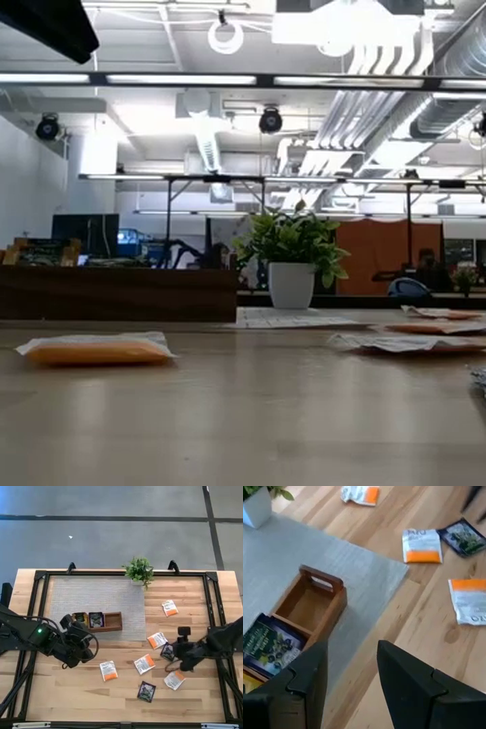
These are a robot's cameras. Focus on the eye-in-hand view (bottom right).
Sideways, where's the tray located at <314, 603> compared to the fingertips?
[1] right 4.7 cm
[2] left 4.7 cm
2

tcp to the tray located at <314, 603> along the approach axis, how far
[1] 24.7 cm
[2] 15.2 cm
1

